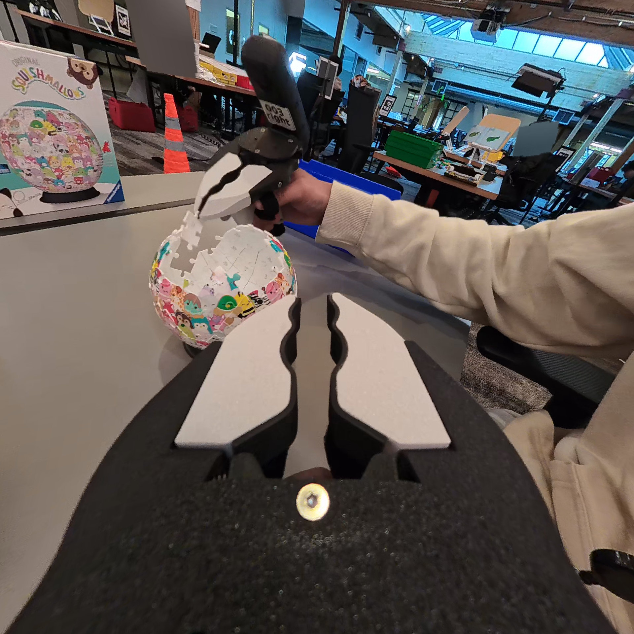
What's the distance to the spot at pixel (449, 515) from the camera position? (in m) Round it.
0.05
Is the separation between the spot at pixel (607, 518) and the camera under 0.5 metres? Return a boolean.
True
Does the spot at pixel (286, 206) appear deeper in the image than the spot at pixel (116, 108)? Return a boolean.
False
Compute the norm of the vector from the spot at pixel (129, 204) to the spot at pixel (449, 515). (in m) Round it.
0.62
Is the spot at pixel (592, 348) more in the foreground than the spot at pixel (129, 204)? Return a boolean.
True
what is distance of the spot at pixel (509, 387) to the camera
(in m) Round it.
1.37
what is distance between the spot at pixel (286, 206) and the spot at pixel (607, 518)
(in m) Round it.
0.46
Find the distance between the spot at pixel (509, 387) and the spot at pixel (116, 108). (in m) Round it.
4.92
